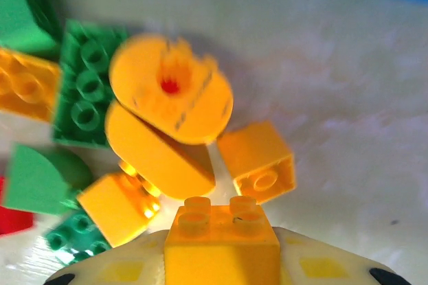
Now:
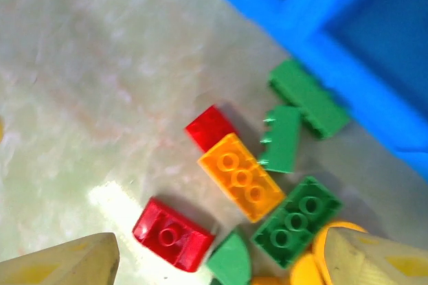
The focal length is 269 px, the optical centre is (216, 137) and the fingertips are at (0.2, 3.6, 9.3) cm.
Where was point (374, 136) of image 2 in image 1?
out of view
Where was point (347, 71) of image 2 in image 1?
out of view
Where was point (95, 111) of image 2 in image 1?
out of view
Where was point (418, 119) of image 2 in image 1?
out of view
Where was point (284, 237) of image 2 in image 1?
[90, 113]
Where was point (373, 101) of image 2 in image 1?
out of view
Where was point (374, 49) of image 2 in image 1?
out of view
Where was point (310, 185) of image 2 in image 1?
[74, 33]
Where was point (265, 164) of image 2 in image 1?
[3, 43]
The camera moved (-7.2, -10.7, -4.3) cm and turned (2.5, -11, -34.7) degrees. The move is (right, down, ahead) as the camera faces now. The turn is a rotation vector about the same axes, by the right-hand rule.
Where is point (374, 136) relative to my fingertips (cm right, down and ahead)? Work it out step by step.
Same point in image 1: out of view, so can't triangulate
Depth by eye ≈ 19.2 cm
Right of the camera ≈ 11.5 cm
Down from the camera ≈ -0.1 cm
Offset = (right, down, depth) - fingertips = (11.5, -0.1, 19.2) - (0.2, 3.6, 9.3) = (11.3, -3.7, 9.9) cm
Between the fingers? no
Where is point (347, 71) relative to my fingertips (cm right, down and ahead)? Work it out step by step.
Same point in image 1: out of view, so can't triangulate
Depth by eye ≈ 16.8 cm
Right of the camera = (x - centre x) × depth / focal length = (347 - 216) × 16.8 / 269 = 8.2 cm
Down from the camera = (y - centre y) × depth / focal length = (71 - 137) × 16.8 / 269 = -4.1 cm
Offset = (right, down, depth) - fingertips = (8.2, -4.1, 16.8) - (0.2, 3.6, 9.3) = (8.0, -7.7, 7.5) cm
Between the fingers? no
